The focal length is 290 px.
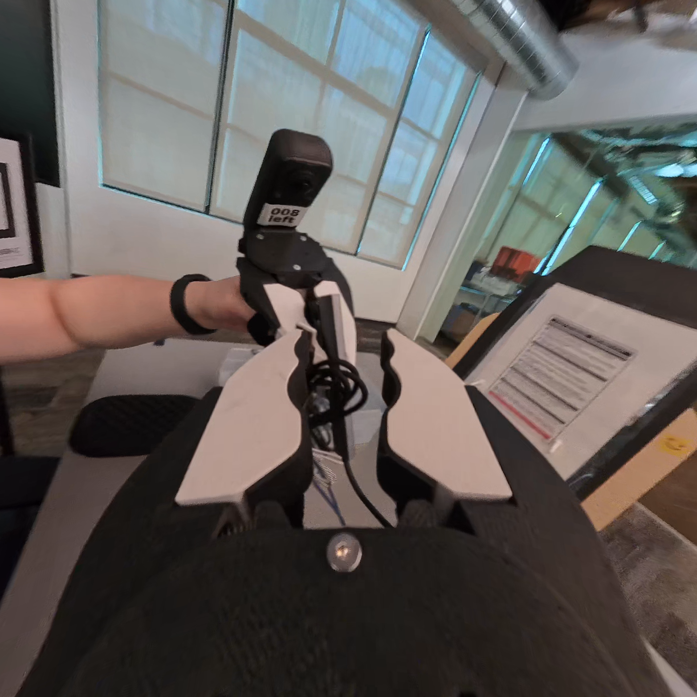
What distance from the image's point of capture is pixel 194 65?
2086mm

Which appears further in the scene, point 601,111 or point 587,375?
point 601,111

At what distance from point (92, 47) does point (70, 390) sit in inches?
84.54

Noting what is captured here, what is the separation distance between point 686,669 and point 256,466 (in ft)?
6.919

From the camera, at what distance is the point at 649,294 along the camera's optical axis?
0.459 metres

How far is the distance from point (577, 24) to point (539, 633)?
4268 mm

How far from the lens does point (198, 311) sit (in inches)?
12.24

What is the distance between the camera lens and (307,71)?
2.381 m

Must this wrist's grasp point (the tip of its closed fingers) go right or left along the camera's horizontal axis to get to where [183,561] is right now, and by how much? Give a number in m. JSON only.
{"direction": "left", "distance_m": 0.026}

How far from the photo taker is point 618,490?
37.6 cm

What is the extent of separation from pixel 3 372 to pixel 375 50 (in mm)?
3444

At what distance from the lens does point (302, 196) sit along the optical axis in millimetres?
227

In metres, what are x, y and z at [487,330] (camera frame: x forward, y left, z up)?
(0.584, -0.277, 0.035)

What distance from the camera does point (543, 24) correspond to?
2198mm

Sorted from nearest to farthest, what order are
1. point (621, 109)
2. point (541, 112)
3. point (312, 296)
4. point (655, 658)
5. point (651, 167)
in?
point (312, 296) < point (655, 658) < point (621, 109) < point (541, 112) < point (651, 167)

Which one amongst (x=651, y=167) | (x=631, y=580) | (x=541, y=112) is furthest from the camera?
(x=651, y=167)

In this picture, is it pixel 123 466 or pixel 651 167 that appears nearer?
pixel 123 466

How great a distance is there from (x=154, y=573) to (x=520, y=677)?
5.8 cm

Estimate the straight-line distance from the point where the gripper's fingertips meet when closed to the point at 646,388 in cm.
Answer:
46.9

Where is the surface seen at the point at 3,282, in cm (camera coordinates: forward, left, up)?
(32.2, 38.1, 7.3)

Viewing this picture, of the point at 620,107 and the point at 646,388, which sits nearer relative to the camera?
the point at 646,388

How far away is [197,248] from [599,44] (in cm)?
374.0

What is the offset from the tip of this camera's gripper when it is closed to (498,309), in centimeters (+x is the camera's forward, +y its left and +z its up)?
(395.0, -209.8, 53.4)

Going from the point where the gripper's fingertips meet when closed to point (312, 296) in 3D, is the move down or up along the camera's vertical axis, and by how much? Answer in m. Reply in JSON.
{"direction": "up", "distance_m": 0.036}

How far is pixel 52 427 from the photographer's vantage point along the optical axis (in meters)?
1.221

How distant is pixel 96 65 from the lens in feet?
6.149

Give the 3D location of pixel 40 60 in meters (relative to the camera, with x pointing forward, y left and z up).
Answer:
(0.863, 0.908, 0.851)
